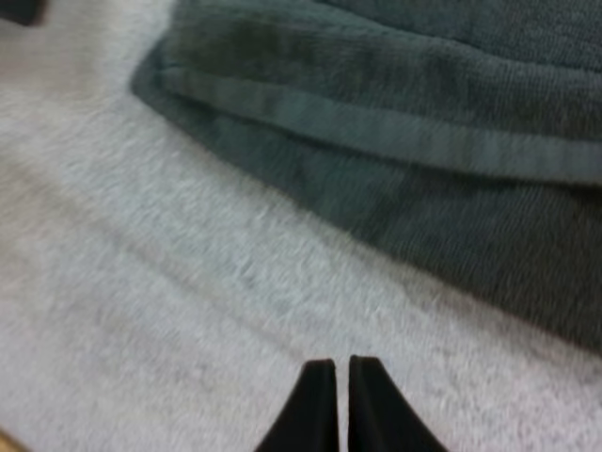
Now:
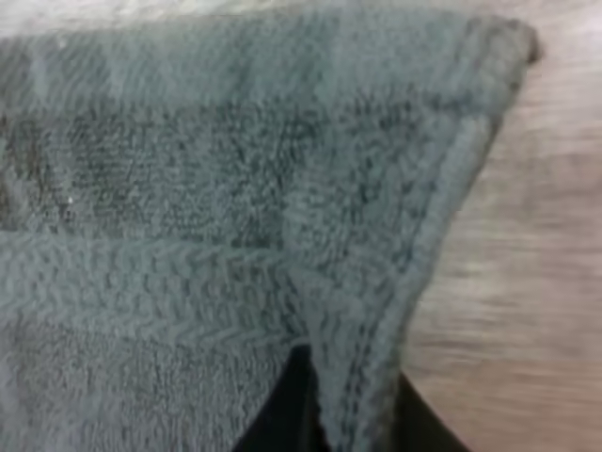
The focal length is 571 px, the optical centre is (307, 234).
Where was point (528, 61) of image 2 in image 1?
out of view
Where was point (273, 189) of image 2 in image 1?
out of view
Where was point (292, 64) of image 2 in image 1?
out of view
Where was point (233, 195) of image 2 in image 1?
out of view
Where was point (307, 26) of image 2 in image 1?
out of view
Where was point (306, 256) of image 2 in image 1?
out of view
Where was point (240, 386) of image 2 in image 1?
out of view
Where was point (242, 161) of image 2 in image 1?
out of view
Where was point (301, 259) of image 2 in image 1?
out of view
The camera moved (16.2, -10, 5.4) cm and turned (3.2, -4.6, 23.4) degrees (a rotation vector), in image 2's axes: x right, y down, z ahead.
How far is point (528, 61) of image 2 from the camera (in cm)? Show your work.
In image 1: out of view, so can't triangulate
Depth by eye ≈ 9.7 cm
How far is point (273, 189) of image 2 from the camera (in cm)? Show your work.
In image 1: out of view, so can't triangulate
Depth by eye ≈ 12.2 cm
